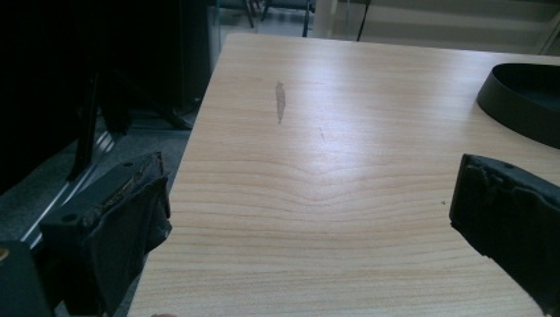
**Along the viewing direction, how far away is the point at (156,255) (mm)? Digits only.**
134

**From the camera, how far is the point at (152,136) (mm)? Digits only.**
1152

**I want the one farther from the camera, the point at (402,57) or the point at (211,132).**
point at (402,57)

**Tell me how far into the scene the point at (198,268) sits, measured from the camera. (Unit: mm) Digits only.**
132

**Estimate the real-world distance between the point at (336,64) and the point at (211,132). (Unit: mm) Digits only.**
237

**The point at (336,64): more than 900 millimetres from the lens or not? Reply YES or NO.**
NO.

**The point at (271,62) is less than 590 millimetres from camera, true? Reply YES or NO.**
YES.

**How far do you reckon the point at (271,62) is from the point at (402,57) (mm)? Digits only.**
219

